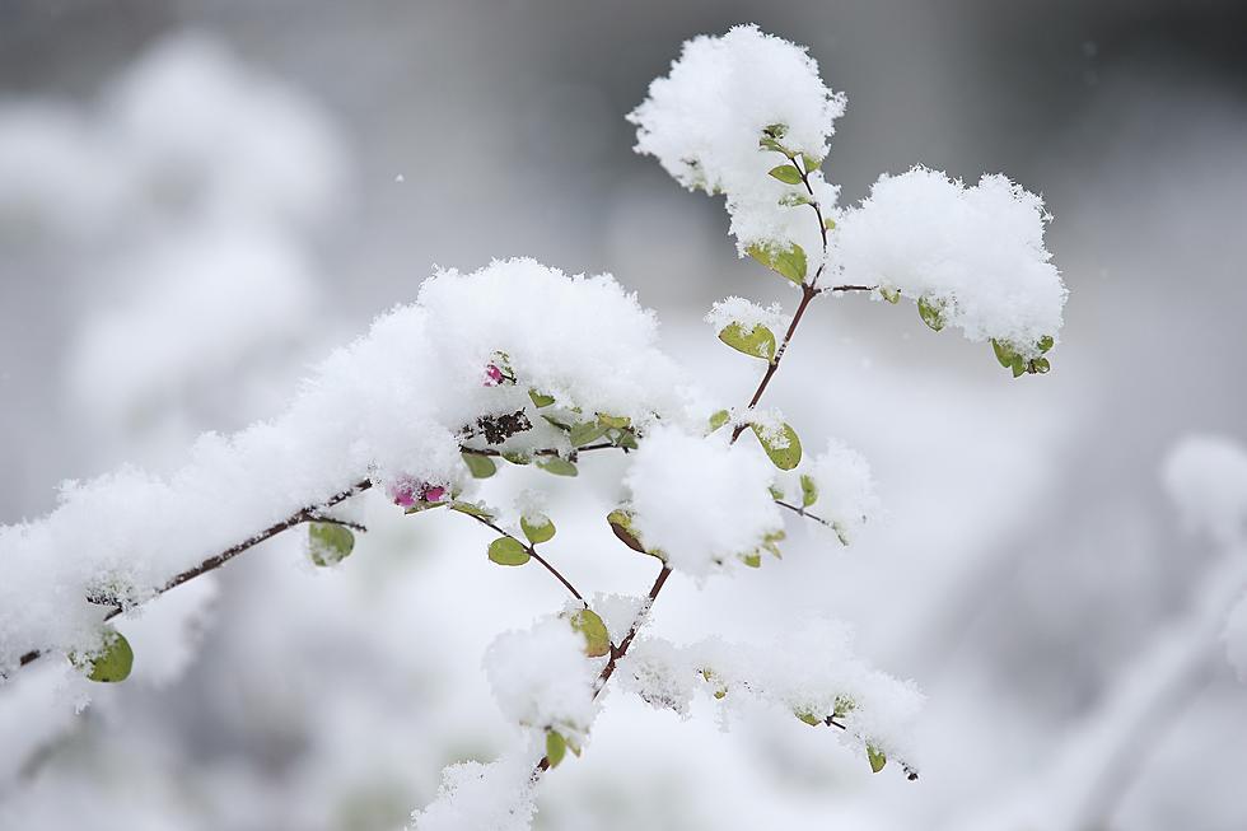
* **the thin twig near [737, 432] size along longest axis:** 17 centimeters
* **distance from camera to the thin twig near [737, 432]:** 28 centimeters
